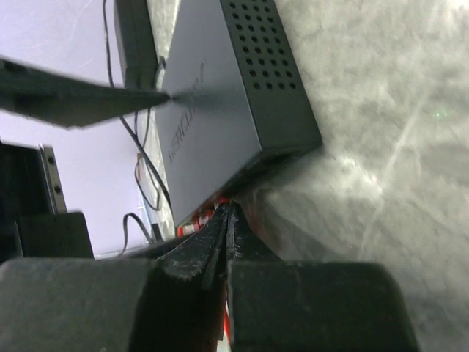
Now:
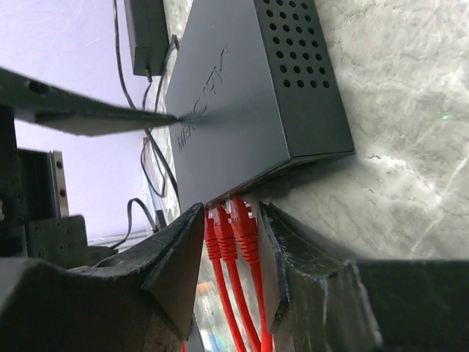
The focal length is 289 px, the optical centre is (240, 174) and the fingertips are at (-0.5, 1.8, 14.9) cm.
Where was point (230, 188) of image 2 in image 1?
[216, 189]
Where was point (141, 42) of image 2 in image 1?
[131, 63]
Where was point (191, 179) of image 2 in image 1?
[181, 186]
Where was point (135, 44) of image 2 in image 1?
[126, 64]
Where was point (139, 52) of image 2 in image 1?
[130, 72]
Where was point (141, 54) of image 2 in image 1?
[131, 74]
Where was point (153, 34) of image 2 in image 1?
[142, 54]
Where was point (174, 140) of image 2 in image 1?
[165, 154]
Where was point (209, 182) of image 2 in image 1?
[197, 186]
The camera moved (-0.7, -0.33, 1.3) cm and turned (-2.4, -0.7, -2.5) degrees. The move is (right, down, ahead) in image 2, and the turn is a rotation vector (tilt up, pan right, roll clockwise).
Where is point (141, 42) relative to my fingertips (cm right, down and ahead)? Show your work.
In image 1: (131, 63)
Lens distortion: small
Corrected for the turn = (131, 63) rotated by (2.4, 0.7, 2.5) degrees = (138, 45)
Disparity in x = 138 − 141 = -3 px, too small to triangulate
Estimated depth ≈ 30.5 cm
Right of the camera = (x − centre x) × depth ÷ focal length = (141 − 240) × 30.5 ÷ 289 = -10.4 cm
Down from the camera = (y − centre y) × depth ÷ focal length = (42 − 174) × 30.5 ÷ 289 = -13.9 cm
From the fingertips = (right, down, depth) − fingertips = (-10.4, -13.9, 30.5) − (-0.5, 1.8, 14.9) = (-9.9, -15.7, 15.6) cm
Is that point where the fingertips would close? no
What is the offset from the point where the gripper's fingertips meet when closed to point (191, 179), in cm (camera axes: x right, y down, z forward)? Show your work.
In image 1: (181, 186)
Lens distortion: small
Corrected for the turn = (181, 186) rotated by (2.4, 0.7, 2.5) degrees = (185, 171)
Disparity in y = 171 − 179 = -8 px, too small to triangulate
Estimated depth ≈ 18.1 cm
Right of the camera = (x − centre x) × depth ÷ focal length = (191 − 240) × 18.1 ÷ 289 = -3.1 cm
Down from the camera = (y − centre y) × depth ÷ focal length = (179 − 174) × 18.1 ÷ 289 = 0.3 cm
From the fingertips = (right, down, depth) − fingertips = (-3.1, 0.3, 18.1) − (-0.5, 1.8, 14.9) = (-2.6, -1.5, 3.2) cm
Is that point where the fingertips would close? no
